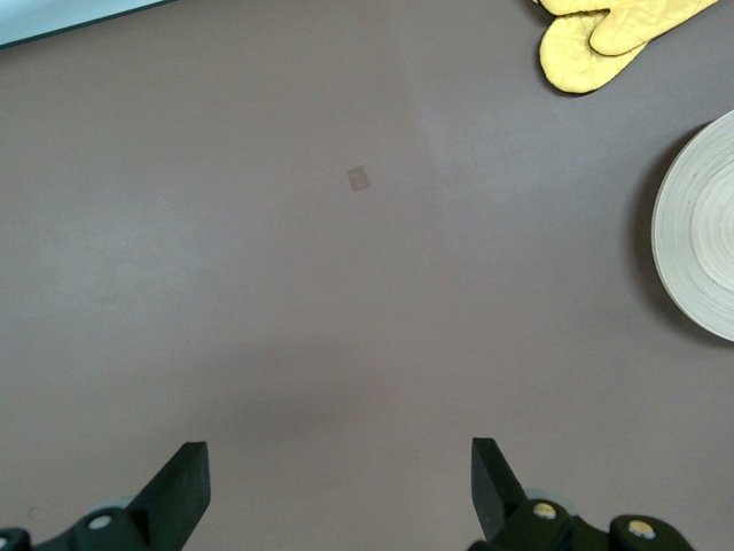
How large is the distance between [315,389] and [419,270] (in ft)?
0.709

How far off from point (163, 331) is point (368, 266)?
0.989 ft

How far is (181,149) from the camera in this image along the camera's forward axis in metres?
0.596

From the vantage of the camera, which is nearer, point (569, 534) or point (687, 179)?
point (569, 534)

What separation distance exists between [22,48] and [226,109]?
290 millimetres

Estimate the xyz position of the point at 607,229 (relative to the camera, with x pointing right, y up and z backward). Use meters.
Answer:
(0.308, 0.067, -0.575)

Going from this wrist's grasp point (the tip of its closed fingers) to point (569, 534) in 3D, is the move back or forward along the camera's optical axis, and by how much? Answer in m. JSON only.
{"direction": "back", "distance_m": 0.067}

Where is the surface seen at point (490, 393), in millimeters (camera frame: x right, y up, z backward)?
(162, -152, -600)

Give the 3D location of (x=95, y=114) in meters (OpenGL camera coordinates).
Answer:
(-0.373, 0.226, -0.598)

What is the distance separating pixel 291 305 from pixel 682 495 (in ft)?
1.934

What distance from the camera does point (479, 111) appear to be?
571 mm

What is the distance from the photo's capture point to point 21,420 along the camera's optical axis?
64.2 centimetres

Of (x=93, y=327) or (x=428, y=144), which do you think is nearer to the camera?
(x=428, y=144)

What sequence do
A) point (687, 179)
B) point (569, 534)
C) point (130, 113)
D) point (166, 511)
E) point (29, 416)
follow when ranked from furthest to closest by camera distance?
point (29, 416)
point (130, 113)
point (687, 179)
point (166, 511)
point (569, 534)

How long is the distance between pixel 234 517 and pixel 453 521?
31.3cm

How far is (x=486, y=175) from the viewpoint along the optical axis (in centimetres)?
57.7

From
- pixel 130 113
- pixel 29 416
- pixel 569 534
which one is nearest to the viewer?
pixel 569 534

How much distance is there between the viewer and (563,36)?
544 mm

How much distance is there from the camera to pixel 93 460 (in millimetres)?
641

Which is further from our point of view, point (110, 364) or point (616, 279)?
point (110, 364)

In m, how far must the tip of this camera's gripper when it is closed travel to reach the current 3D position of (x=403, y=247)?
0.442

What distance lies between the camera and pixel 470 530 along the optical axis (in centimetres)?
61.8

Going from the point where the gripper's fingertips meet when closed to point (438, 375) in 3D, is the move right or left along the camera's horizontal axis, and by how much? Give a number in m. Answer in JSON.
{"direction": "right", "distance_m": 0.102}

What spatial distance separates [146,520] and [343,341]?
49.2 cm

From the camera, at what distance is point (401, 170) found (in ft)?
1.910

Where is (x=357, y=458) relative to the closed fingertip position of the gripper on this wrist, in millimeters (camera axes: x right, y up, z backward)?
(-8, -186, -453)

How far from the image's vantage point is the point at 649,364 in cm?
58.7
